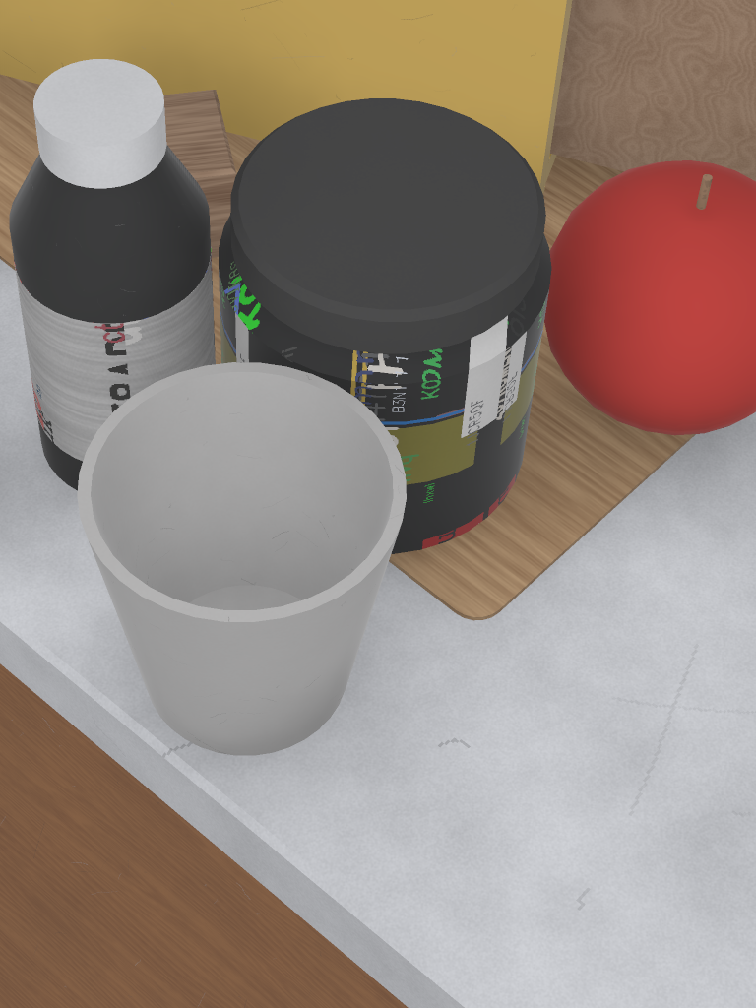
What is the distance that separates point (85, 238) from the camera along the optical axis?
47.0cm

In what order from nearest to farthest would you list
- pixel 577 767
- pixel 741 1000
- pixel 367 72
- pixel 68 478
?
pixel 741 1000
pixel 577 767
pixel 68 478
pixel 367 72

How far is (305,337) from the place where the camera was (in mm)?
474

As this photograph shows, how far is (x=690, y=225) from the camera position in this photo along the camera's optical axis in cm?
51.7

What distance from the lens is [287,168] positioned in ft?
1.597

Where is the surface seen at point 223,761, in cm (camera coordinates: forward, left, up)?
(49.6, 3.8, -6.4)

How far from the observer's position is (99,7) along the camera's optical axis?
1.997ft

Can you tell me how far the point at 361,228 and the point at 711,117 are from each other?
160 mm

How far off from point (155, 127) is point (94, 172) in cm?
1.7

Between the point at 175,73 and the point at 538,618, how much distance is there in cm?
21.6

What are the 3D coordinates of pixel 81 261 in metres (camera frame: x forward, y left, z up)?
(0.473, 0.070, 0.057)

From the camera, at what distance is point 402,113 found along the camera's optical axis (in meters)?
0.501

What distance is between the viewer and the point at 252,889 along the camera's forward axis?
1454 millimetres

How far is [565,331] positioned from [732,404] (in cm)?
4.8

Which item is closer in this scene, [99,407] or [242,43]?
[99,407]

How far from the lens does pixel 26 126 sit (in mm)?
630

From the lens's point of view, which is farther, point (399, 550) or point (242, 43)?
point (242, 43)

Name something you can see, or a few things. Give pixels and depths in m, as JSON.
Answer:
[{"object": "bottle", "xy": [106, 254], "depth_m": 0.472}, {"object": "cup", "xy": [243, 535], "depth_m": 0.511}]
